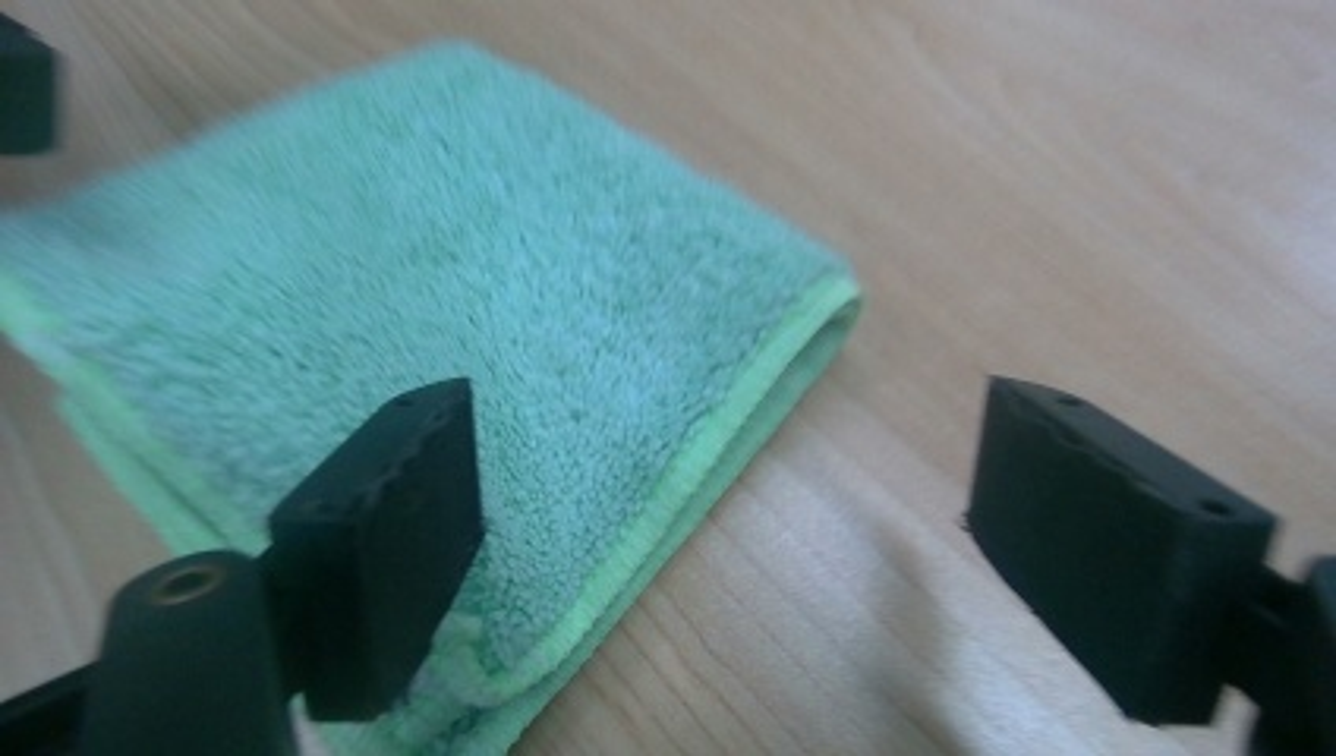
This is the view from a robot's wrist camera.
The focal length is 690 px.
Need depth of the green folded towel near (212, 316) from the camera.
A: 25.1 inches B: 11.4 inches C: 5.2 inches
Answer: C
